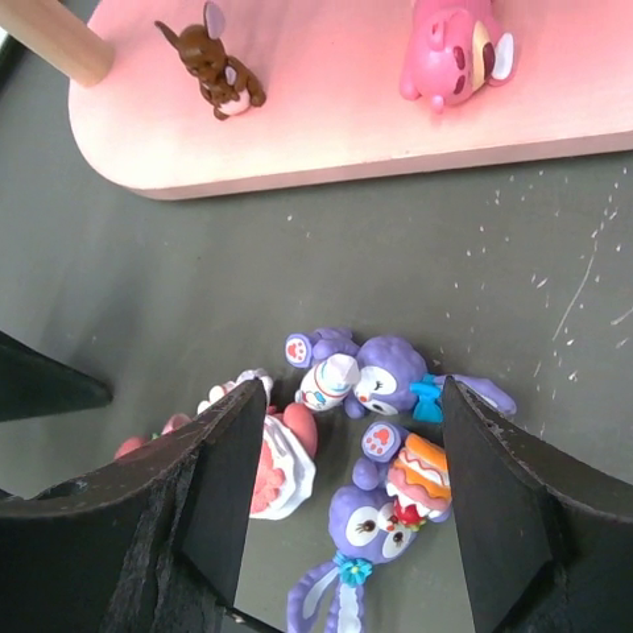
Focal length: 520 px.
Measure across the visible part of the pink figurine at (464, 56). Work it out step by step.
True size ≈ 4.3 cm
Endpoints: (405, 56), (512, 56)
Apparent size = 512 - 405 = 107 px
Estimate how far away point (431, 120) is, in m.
0.22
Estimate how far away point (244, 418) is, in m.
0.12
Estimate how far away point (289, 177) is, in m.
0.25
